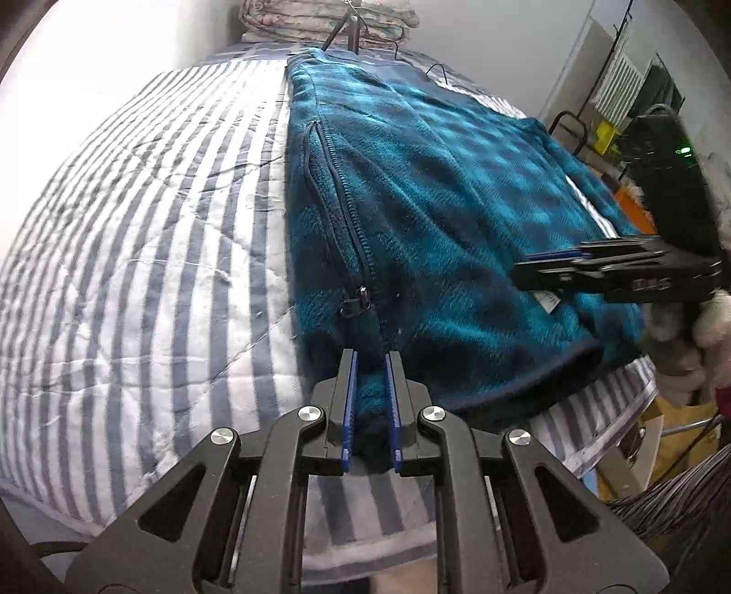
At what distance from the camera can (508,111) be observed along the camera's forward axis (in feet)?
1.82

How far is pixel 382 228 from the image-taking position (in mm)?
151

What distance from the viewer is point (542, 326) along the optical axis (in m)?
0.15

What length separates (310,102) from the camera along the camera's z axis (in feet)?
0.73

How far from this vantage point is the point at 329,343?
12.7 cm

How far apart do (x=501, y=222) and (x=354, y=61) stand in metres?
0.48

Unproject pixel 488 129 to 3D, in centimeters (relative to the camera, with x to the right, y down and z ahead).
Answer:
(19.4, -25.4, 35.5)

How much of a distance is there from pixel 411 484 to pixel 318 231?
0.14 m

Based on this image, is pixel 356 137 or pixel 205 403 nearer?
pixel 205 403

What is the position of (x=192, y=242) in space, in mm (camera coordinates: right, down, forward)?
(-106, -30, 148)

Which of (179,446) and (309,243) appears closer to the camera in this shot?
(179,446)

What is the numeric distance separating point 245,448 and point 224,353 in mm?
65

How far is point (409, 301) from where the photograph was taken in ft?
0.45

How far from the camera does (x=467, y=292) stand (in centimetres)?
14.9

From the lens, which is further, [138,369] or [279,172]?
[279,172]

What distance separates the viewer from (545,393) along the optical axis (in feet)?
0.41

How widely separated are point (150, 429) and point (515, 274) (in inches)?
8.86

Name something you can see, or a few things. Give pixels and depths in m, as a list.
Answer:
- grey-and-white striped quilt (136,238): 0.138 m
- teal plaid fleece jacket (438,219): 0.170 m
